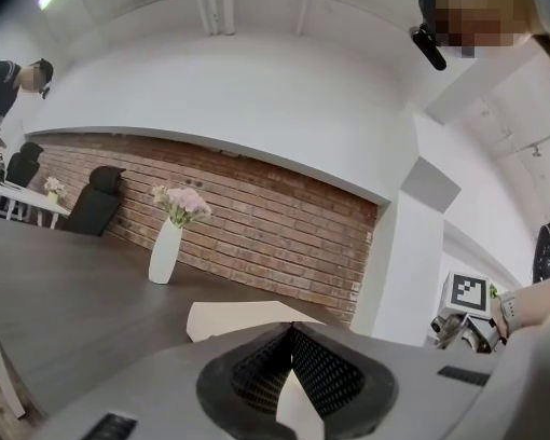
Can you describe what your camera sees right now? I'm looking through a wide, distorted lens at a dark table with a vase of pink flowers on it, with a gripper in the foreground. Behind the table are black chairs and a wall that is part brick and part white. There are people at the edges of the view, and a device with a black-and-white square marker is on the right.
What's the spatial distance between the brick wall located at (270, 220) and point (265, 108)? 0.701 m
Please tell me the depth of the brick wall located at (270, 220) as seen from the camera. 0.906 m
How far back from the lens is point (152, 228)? 0.869 m
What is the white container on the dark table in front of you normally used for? Holding flowers
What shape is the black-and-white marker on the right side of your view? Square
